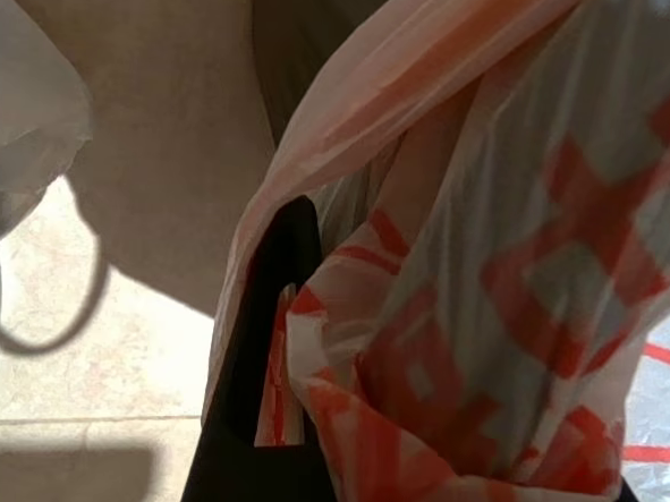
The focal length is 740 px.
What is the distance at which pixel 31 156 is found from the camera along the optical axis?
0.254 meters

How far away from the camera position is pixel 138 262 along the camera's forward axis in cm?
35.3

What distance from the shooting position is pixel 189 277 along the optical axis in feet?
1.200

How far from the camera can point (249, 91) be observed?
0.343 m

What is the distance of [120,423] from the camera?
38.2 cm

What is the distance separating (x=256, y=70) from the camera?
341mm

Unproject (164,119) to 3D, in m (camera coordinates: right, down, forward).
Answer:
(-0.079, -0.060, 0.333)

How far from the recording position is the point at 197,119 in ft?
1.111

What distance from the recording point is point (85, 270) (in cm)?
34.5

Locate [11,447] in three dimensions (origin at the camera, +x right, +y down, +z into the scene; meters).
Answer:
(-0.165, 0.099, 0.365)

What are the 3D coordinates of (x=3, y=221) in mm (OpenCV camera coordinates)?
(-126, -11, 272)

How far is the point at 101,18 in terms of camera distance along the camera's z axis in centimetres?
30.6

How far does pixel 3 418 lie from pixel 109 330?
0.227ft
